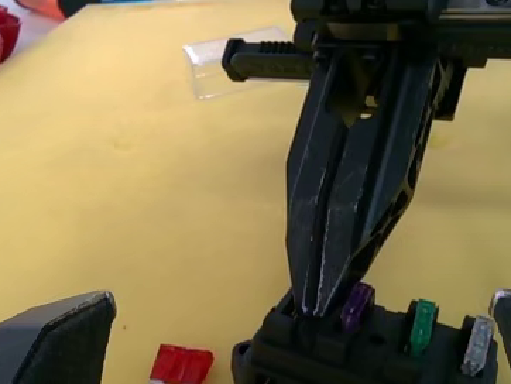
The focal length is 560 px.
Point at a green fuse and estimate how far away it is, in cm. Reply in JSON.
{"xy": [427, 311], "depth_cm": 14.5}
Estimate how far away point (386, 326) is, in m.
0.149
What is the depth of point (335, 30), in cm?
14.3
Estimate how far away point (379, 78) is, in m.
0.146
